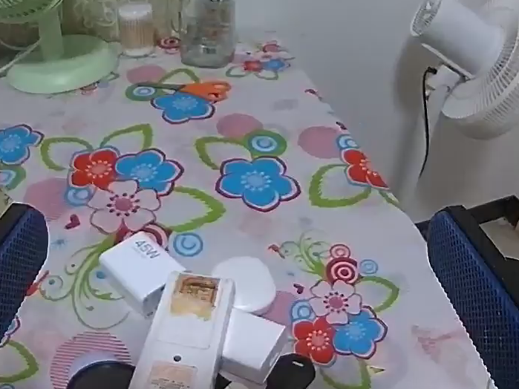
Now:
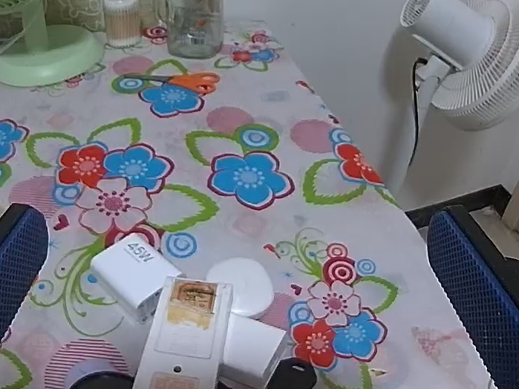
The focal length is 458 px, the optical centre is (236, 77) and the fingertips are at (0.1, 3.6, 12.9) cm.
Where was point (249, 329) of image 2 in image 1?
[251, 324]
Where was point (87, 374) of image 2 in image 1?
[89, 364]
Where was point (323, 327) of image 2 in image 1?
[324, 325]
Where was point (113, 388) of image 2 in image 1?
[114, 377]
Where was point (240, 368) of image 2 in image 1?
[240, 361]
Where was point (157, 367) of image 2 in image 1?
[157, 356]
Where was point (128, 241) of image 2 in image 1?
[135, 239]
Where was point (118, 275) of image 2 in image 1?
[125, 271]
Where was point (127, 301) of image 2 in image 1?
[133, 296]
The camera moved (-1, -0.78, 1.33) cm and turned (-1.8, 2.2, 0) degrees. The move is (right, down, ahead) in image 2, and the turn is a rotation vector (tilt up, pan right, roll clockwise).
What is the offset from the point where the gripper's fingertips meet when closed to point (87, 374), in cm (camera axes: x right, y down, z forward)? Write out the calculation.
Match in image 1: (89, 364)
Lens distortion: too large to triangulate
Estimated depth: about 23.5 cm
Right of the camera: about -9.5 cm
Down from the camera: about 18.9 cm
Offset = (right, down, depth) - fingertips = (-9.5, 18.9, 23.5) - (0.1, 3.6, 12.9) = (-9.6, 15.3, 10.6) cm
Between the fingers? no
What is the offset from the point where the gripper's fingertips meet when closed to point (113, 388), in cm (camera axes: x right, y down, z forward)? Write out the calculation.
Match in image 1: (114, 377)
Lens distortion: too large to triangulate
Estimated depth: about 21.0 cm
Right of the camera: about -7.0 cm
Down from the camera: about 17.7 cm
Offset = (right, down, depth) - fingertips = (-7.0, 17.7, 21.0) - (0.1, 3.6, 12.9) = (-7.1, 14.1, 8.1) cm
Between the fingers? no
